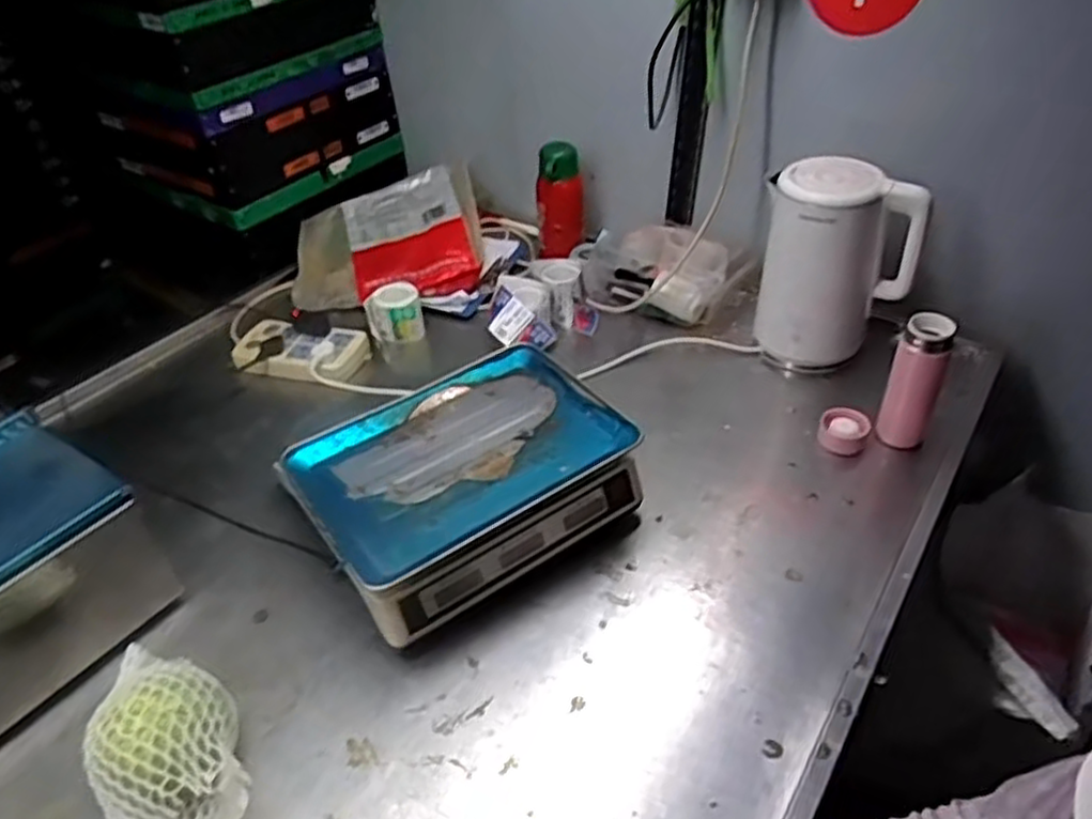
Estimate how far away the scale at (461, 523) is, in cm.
85.9
